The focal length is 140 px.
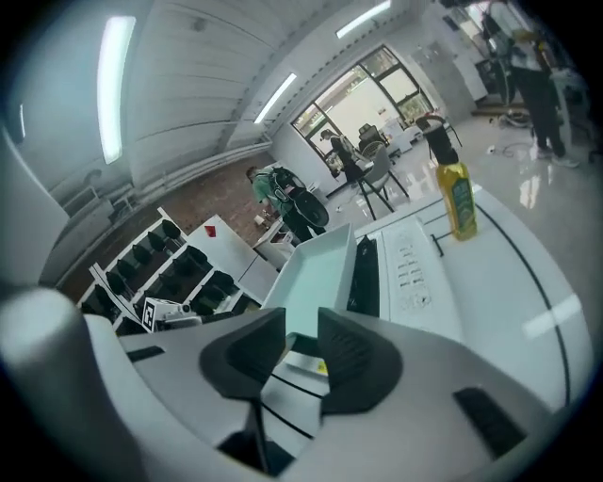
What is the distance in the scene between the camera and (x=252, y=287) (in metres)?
1.824

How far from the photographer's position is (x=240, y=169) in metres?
3.111

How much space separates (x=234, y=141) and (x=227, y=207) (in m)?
1.578

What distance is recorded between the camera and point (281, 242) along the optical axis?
240.1 centimetres

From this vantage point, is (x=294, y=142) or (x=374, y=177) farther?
(x=294, y=142)

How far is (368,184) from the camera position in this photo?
1.393m

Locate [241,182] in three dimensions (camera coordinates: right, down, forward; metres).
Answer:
(-1.408, -1.347, 3.036)

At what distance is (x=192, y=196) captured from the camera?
215.8 cm

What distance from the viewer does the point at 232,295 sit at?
1608 millimetres

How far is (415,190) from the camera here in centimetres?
151.2

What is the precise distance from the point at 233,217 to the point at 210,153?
1533 millimetres

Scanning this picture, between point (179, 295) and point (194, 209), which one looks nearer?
point (179, 295)

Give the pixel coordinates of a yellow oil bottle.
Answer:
(459, 198)

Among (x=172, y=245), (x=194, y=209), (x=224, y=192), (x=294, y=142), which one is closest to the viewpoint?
(x=172, y=245)

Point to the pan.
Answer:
[316,274]

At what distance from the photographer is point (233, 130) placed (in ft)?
7.221

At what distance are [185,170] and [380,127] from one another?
166.11 inches

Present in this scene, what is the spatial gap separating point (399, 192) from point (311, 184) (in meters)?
2.606

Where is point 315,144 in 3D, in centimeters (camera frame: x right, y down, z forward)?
(36.2, -265.5, 351.3)
